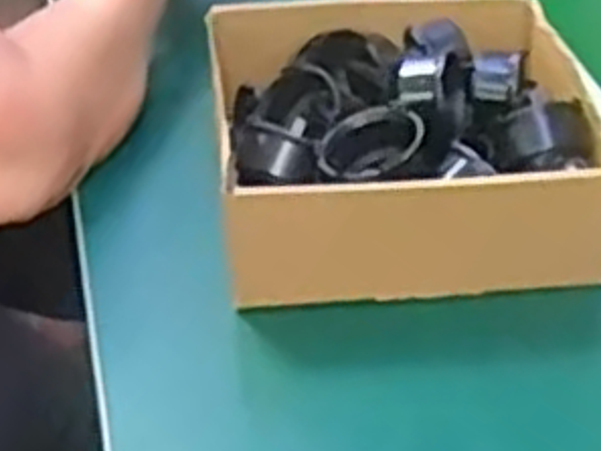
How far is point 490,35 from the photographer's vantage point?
76.6 centimetres

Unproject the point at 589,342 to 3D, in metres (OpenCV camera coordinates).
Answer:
(0.142, 0.058, 0.632)

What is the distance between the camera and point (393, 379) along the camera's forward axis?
0.621m

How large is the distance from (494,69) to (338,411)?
0.771 feet

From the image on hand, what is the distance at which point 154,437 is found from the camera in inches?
22.77

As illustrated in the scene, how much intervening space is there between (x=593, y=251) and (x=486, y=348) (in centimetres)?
7.4

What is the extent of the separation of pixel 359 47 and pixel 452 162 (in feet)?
0.386

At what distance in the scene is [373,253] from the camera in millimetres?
646

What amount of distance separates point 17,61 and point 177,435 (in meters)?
0.227

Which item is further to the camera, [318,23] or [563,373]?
[318,23]

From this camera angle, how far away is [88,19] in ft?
2.496

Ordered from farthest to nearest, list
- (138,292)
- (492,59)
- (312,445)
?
(492,59) > (138,292) > (312,445)

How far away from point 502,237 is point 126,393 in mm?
197

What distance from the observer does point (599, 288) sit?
665 mm

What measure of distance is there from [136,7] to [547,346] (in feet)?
1.101

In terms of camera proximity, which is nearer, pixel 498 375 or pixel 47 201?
pixel 498 375

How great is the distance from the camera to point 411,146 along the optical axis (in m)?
0.641

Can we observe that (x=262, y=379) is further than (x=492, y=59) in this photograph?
No

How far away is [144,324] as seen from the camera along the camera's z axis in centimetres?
64.7

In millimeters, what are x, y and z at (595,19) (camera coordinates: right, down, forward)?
(262, -183, 1150)

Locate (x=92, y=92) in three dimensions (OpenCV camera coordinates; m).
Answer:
(-0.116, -0.074, 0.740)

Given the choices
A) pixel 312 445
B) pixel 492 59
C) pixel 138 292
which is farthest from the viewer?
pixel 492 59

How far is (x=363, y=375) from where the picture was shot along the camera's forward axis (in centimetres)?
62.1
